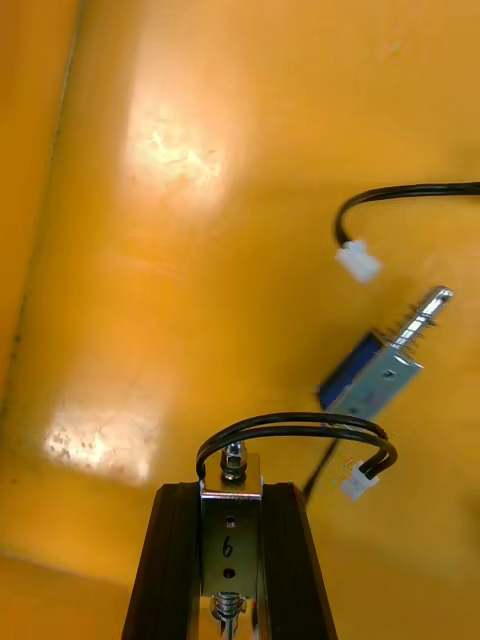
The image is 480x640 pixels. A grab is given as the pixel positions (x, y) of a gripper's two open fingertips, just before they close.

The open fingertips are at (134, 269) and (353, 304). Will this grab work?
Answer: No

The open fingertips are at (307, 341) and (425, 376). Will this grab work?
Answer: Yes

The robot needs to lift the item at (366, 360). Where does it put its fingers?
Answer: [[281, 377], [427, 371]]

